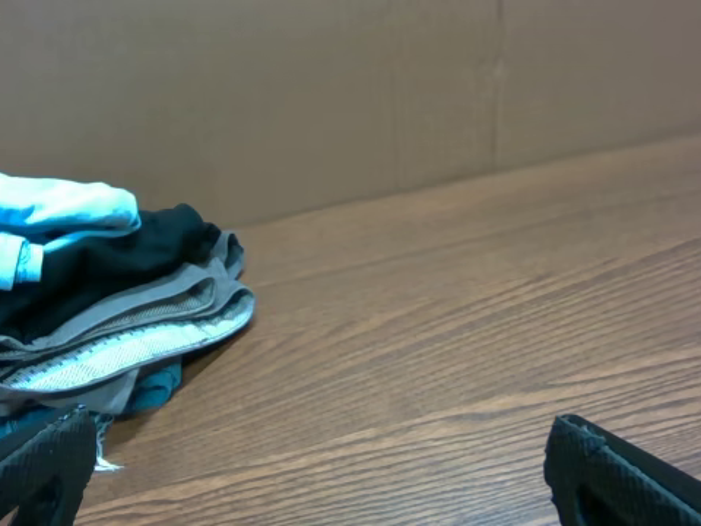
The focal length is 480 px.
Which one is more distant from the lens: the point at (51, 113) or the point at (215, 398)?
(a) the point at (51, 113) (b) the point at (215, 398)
a
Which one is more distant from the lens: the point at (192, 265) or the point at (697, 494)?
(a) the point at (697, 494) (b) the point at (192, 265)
b
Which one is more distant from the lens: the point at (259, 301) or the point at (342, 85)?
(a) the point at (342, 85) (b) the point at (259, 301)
a
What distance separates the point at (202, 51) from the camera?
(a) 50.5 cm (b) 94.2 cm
a
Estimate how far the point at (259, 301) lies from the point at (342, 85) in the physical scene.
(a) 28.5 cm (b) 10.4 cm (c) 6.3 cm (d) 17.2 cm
a
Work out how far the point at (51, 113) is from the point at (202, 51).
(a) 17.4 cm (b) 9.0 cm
a
